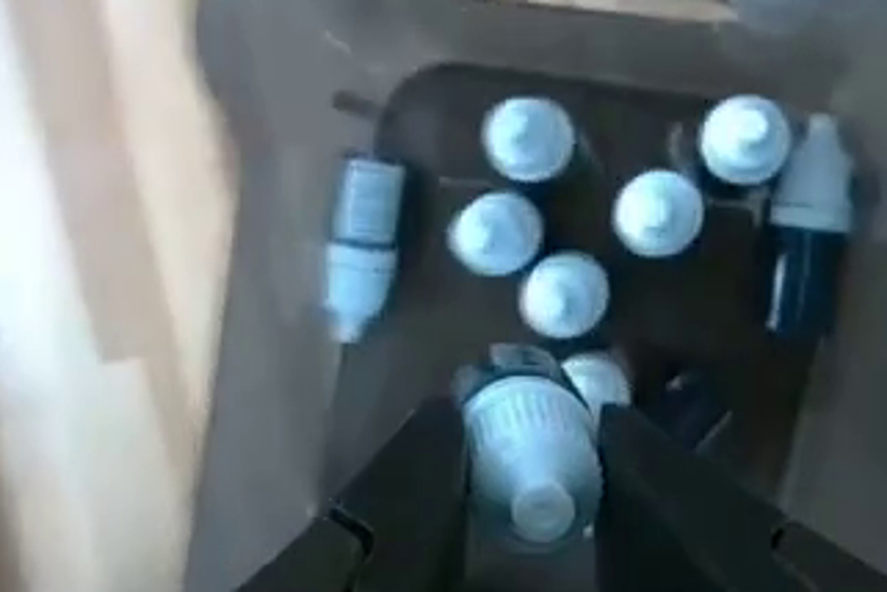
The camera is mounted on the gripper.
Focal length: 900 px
the small white-capped bottle @ (526, 134) grasp width = 2.3cm
